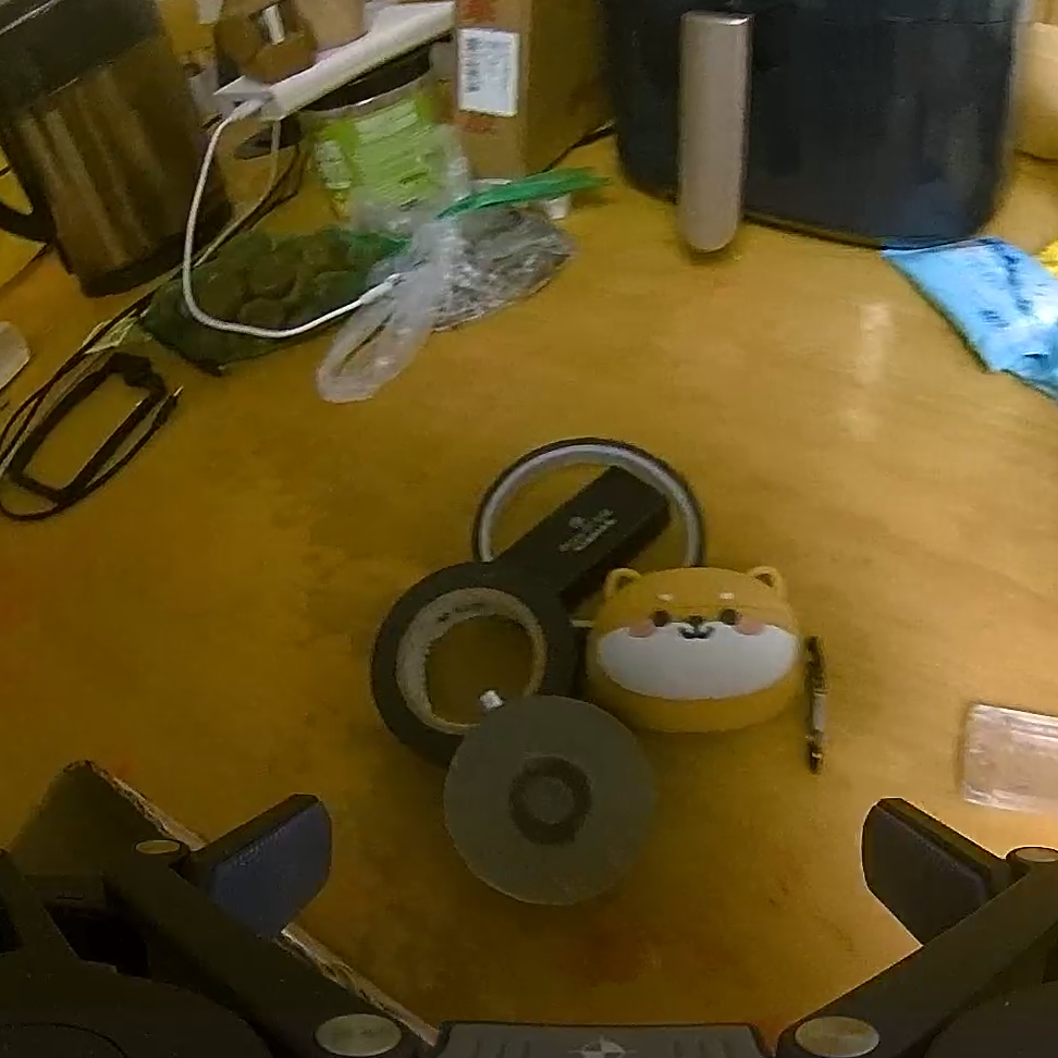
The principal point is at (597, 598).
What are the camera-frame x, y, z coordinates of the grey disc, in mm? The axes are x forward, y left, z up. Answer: (220, 14, -52)
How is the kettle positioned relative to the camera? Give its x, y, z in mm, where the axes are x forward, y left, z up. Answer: (432, 386, 357)
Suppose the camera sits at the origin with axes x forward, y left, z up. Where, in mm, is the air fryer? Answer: (332, -109, 292)
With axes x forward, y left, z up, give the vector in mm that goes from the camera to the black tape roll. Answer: (297, 47, -21)
